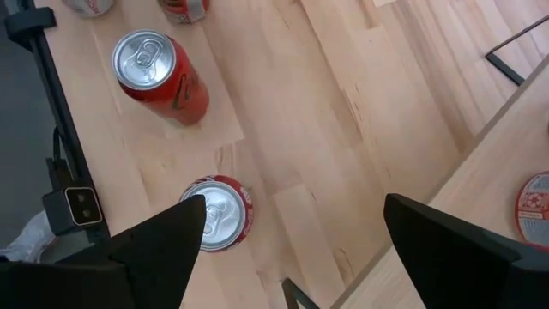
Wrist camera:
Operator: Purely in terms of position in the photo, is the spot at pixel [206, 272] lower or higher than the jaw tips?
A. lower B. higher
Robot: A.
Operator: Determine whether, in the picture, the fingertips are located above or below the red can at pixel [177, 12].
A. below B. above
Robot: A.
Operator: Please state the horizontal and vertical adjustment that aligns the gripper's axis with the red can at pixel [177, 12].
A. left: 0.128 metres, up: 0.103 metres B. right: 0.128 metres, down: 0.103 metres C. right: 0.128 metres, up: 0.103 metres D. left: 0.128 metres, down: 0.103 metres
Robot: A.
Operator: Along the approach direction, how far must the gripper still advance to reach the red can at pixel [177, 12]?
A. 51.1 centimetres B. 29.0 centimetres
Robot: B.
